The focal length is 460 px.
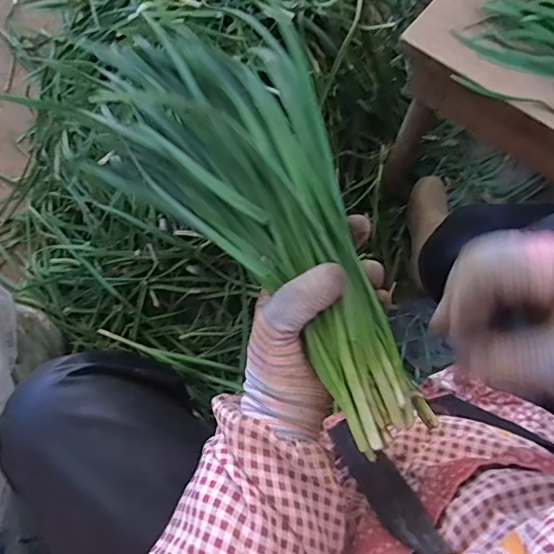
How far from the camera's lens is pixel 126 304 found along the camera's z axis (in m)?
0.743

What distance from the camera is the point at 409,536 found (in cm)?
27.8

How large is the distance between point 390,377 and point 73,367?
0.242 m

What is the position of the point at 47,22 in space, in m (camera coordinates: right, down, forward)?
(-0.510, -0.565, 1.016)

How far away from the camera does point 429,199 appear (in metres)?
0.842

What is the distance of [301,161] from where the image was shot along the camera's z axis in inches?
12.33

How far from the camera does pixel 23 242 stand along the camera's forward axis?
2.780 ft

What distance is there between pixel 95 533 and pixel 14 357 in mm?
347

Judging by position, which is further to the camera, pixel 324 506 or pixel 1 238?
pixel 1 238

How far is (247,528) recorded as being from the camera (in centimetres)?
25.8

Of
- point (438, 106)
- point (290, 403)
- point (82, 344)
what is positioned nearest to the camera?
point (290, 403)

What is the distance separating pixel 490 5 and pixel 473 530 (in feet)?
1.741

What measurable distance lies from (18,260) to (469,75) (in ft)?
2.552

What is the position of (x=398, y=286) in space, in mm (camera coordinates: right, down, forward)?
(218, 18, 825)

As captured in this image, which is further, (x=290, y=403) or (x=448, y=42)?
(x=448, y=42)

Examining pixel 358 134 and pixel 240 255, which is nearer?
pixel 240 255

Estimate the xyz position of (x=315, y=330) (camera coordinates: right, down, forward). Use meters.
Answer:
(0.024, 0.034, 0.291)

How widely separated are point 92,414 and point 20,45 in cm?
100.1

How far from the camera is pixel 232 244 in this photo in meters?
0.315

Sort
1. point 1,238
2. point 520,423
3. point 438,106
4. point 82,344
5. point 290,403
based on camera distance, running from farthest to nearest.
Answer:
point 1,238, point 82,344, point 438,106, point 520,423, point 290,403

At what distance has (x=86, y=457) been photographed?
12.79 inches

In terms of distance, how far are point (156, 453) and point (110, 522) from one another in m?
0.052

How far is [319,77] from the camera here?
69.7cm
